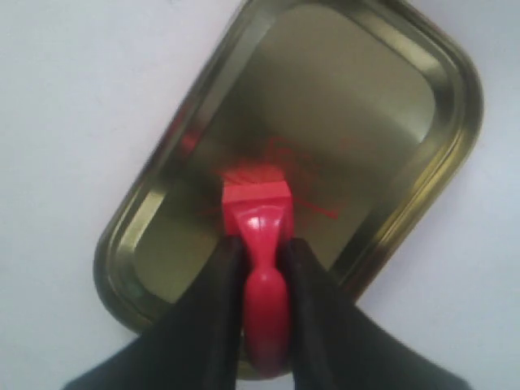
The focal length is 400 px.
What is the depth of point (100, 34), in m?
0.130
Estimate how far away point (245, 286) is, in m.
0.101
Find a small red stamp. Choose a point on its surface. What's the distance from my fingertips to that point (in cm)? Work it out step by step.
Where the fingertips would meet: pixel (264, 288), depth ≈ 12.0 cm
Small red stamp: pixel (257, 199), depth ≈ 11.5 cm
Ahead = object depth − fingertip depth = 11.5 − 12.0 = -0.5 cm
Right of the fingertips ≈ -0.2 cm
Down from the fingertips ≈ -2.7 cm
Total distance = √(ahead² + right² + down²) = √((-0.5)² + (-0.2)² + (-2.7)²) = 2.8 cm
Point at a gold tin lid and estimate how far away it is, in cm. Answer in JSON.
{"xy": [443, 138], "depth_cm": 14.2}
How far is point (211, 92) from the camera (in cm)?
13.3
